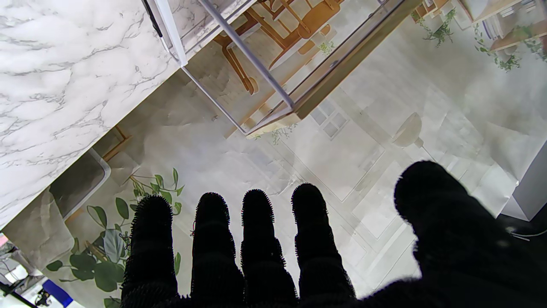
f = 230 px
Question: Estimate the distance that separates the point at (19, 228) and the point at (114, 207). [cm]
Answer: 23.5 cm.

Question: For the point at (333, 101) and the point at (114, 207), which is farther from the camera?
Answer: The point at (333, 101).

Question: At what distance from the camera does the point at (192, 199) appear? [cm]
Answer: 61.9 cm.

Question: The point at (391, 71) is how far from the camera? [cm]
Answer: 78.3 cm.

Question: Give me the depth of the point at (375, 234). [cm]
Answer: 70.3 cm.

Question: Estimate, in the real 3D scene, the distance from the point at (192, 199) to the point at (391, 71). [cm]
Answer: 75.2 cm.

Question: Based on this photo, what's the distance between the point at (333, 101) and the point at (375, 234)? [cm]
Answer: 42.4 cm.

